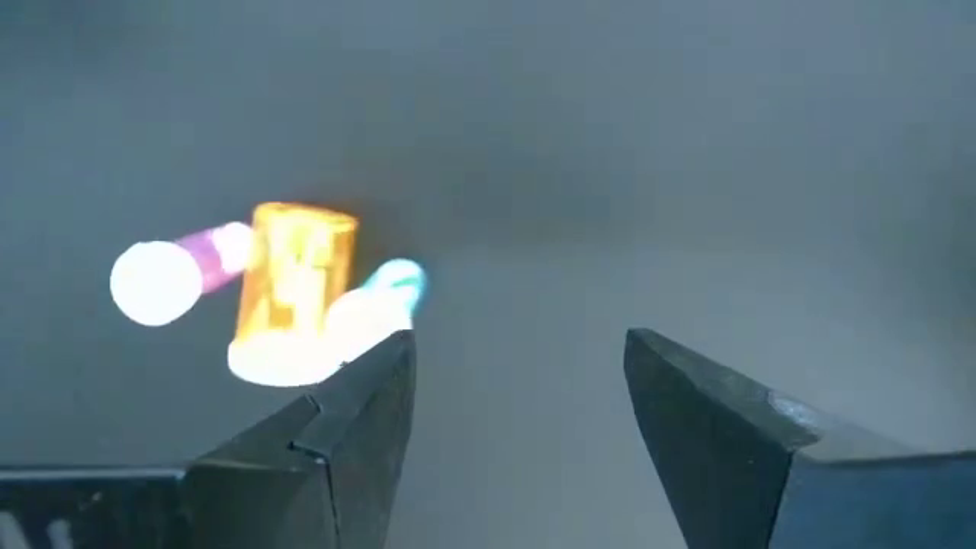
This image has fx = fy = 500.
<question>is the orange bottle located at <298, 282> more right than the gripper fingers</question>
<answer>No</answer>
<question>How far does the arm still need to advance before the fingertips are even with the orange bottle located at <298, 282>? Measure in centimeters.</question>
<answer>9.0</answer>
